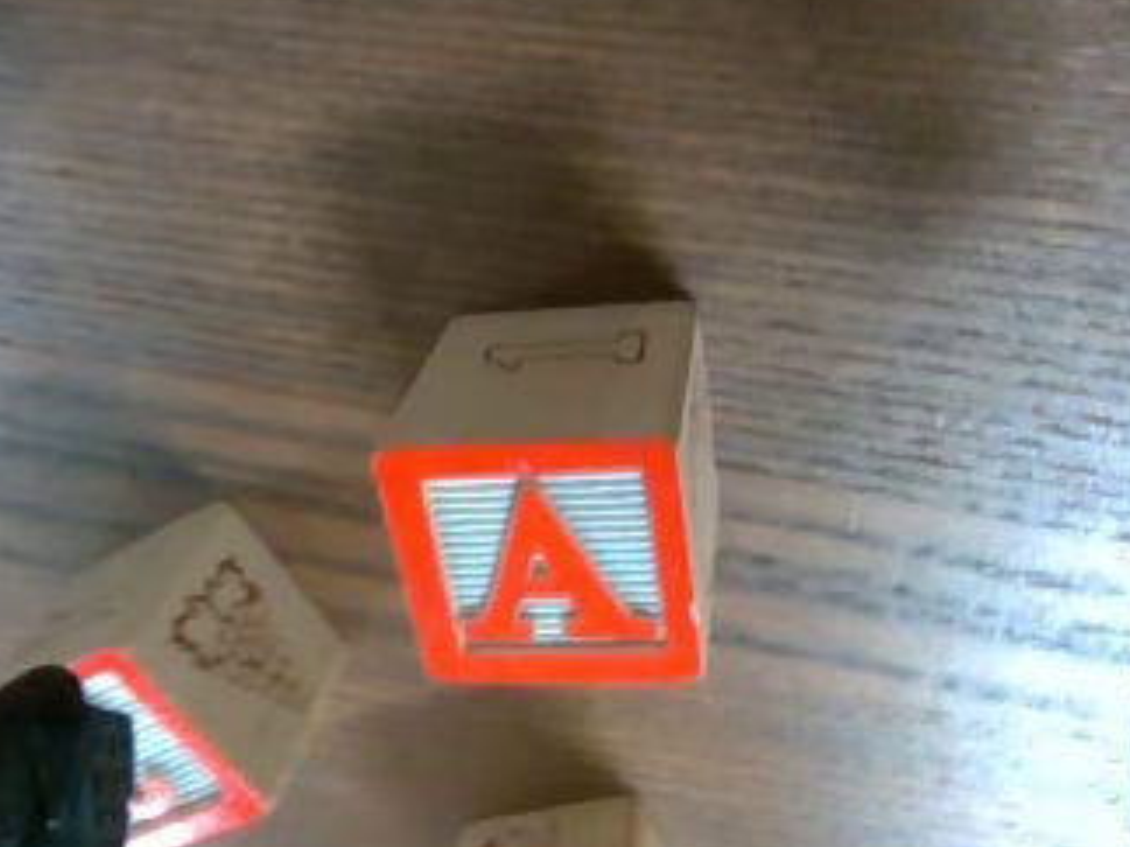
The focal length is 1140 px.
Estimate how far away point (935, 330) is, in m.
0.128
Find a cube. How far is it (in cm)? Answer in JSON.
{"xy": [190, 635], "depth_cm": 13.8}
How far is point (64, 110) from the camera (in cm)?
13.3
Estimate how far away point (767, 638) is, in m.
0.151
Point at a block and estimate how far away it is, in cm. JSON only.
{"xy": [551, 446], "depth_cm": 10.8}
